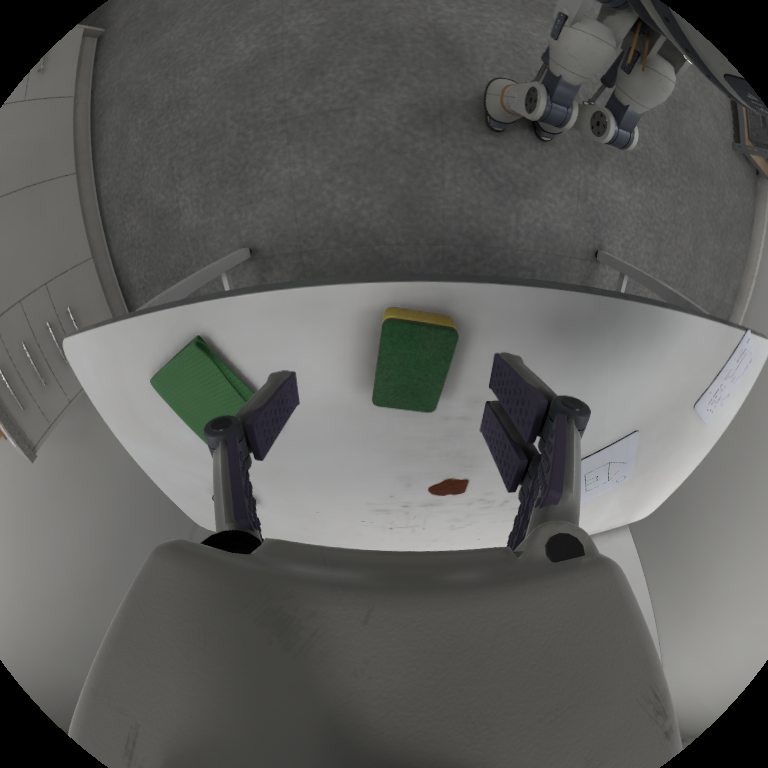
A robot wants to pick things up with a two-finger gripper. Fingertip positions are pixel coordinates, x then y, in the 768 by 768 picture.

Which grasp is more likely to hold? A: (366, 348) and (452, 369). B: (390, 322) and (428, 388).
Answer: A

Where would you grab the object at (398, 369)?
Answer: [[367, 351], [454, 362]]

